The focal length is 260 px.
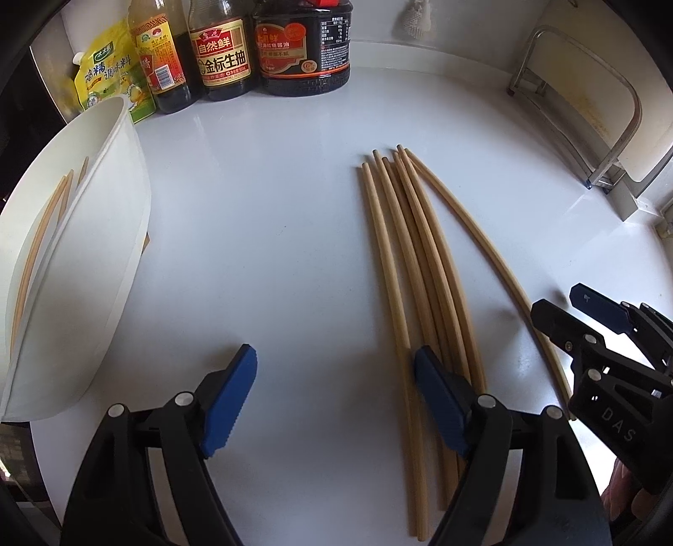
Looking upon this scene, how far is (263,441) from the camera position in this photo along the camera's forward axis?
0.10 meters

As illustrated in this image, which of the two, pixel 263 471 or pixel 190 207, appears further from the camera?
pixel 190 207

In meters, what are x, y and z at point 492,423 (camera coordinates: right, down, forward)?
(0.048, 0.044, 0.059)

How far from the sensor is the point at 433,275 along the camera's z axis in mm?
132

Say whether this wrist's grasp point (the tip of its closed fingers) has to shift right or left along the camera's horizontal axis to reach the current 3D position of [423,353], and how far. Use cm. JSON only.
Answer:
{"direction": "right", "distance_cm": 3.9}

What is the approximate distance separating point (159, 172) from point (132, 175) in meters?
0.08

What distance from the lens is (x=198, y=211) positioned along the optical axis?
0.505ft

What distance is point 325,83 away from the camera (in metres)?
0.20

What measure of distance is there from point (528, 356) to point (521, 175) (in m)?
0.17

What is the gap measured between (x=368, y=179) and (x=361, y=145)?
0.137 ft

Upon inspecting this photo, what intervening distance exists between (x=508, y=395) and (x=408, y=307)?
0.265 feet

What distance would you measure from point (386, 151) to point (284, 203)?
0.297 ft

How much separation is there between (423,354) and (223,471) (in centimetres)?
11.6

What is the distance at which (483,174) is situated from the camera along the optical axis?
6.88 inches

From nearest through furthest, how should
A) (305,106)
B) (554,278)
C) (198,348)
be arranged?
1. (198,348)
2. (554,278)
3. (305,106)

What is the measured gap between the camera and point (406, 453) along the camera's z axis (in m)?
0.10

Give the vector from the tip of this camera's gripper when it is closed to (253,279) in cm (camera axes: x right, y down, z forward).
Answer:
(-4.5, -3.6, 0.5)

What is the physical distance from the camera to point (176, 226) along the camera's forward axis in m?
0.15

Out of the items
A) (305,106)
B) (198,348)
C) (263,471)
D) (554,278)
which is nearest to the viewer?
(263,471)

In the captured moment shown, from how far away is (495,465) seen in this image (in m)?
0.04

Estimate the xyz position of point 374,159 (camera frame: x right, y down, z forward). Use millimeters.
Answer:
(29, -90, 174)

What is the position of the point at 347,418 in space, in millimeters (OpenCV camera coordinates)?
(5, 65, 109)

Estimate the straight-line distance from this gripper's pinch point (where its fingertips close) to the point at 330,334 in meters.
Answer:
0.01

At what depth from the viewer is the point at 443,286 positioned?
0.417 feet

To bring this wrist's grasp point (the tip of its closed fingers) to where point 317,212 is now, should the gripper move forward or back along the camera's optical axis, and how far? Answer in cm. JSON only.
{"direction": "forward", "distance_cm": 2.3}

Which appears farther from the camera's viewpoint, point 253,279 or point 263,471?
point 253,279

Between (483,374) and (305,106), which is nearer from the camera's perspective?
(483,374)
